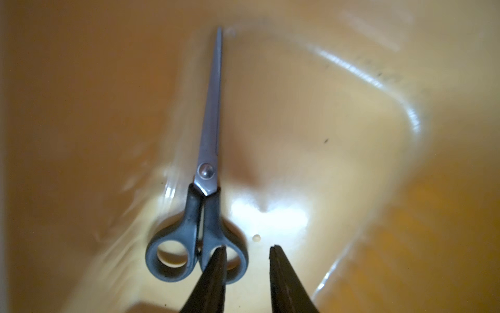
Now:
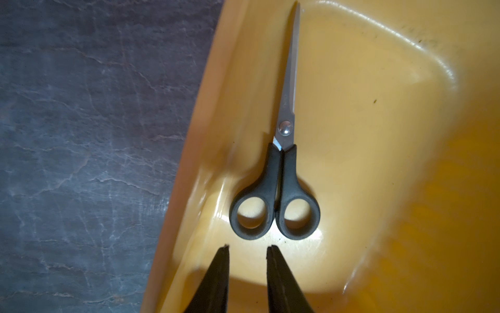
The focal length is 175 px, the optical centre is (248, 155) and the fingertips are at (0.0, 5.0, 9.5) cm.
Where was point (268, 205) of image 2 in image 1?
[188, 249]
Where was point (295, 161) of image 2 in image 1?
[219, 205]
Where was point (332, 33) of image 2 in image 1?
[272, 60]
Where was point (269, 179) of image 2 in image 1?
[188, 223]
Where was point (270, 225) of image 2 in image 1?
[192, 269]
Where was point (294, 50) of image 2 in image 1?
[216, 81]
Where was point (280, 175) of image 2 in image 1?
[201, 219]
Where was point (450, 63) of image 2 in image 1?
[414, 101]
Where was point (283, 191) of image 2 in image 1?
[205, 236]
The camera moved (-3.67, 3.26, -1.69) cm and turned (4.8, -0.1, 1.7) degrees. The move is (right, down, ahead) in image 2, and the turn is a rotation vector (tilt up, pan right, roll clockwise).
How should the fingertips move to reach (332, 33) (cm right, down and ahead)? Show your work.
In image 1: (272, 60)
Lens distortion: small
Corrected for the turn = (272, 60) rotated by (-4.8, 0.1, -1.7) degrees = (269, 78)
Parallax in x = 269 - 332 = -63 px
Pixels from centre = 269 - 248 = 21 px
Depth = (focal length · move right - pixels from centre · move ahead) / parallax = (175 · (-3.67) - 21 · (-1.69)) / (-63) = (-642.25 - (-35.49)) / (-63) = -606.76 / (-63) = 9.6 cm
Right of the camera ≈ 4.6 cm
Down from the camera ≈ -6.3 cm
Offset = (right, down, depth) - fingertips = (4.6, -6.3, 9.6) - (0.0, 5.0, 9.5) = (4.6, -11.3, 0.1) cm
Between the fingers? no
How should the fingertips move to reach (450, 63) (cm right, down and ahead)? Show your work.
In image 1: (414, 101)
Lens distortion: small
Corrected for the turn = (414, 101) rotated by (-4.8, 0.1, -1.7) degrees = (409, 112)
Parallax in y = 112 - 63 = 49 px
Pixels from centre = 112 - 155 = -43 px
Depth = (focal length · move down - pixels from centre · move ahead) / parallax = (175 · 3.26 - (-43) · (-1.69)) / 49 = (570.5 - 72.67) / 49 = 497.83 / 49 = 10.2 cm
Right of the camera ≈ 11.8 cm
Down from the camera ≈ -5.0 cm
Offset = (right, down, depth) - fingertips = (11.8, -5.0, 10.2) - (0.0, 5.0, 9.5) = (11.8, -10.0, 0.7) cm
Between the fingers? no
